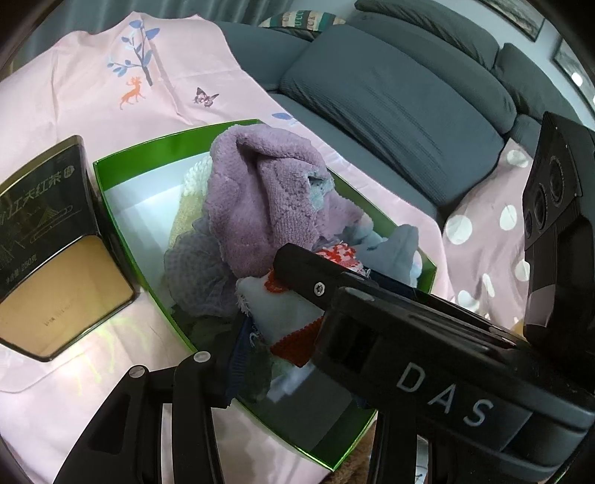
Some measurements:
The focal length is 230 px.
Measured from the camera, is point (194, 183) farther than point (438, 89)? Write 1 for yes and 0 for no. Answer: 0
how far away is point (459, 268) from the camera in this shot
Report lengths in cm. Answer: 40.3 centimeters
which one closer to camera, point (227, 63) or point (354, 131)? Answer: Point (227, 63)
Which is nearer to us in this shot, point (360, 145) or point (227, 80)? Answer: Point (227, 80)
